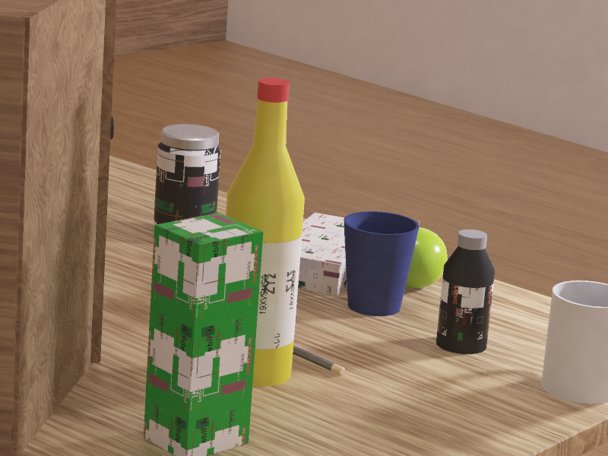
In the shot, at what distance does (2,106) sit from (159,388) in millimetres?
304

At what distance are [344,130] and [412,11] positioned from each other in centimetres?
57.6

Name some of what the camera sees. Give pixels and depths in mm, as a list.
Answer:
- box (202,334): 1698 mm
- cup (378,260): 2097 mm

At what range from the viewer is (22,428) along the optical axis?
1.716m

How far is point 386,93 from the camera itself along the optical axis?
18.684ft

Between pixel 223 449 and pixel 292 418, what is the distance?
0.352 feet

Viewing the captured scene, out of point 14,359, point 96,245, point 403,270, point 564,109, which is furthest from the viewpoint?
point 564,109

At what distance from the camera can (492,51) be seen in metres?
5.453

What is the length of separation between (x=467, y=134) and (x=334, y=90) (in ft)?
1.759

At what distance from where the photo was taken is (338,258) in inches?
86.02

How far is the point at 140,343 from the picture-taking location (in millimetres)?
1995

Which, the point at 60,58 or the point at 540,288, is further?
the point at 540,288

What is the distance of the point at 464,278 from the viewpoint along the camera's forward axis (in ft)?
6.596

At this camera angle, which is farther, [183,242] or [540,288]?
[540,288]

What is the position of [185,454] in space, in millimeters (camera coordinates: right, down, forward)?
(-106, 202, 1727)

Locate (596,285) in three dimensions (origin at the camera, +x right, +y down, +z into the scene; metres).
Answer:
(0.299, 0.059, 1.972)

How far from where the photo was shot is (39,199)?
5.518 ft

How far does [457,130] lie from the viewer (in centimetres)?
533.8
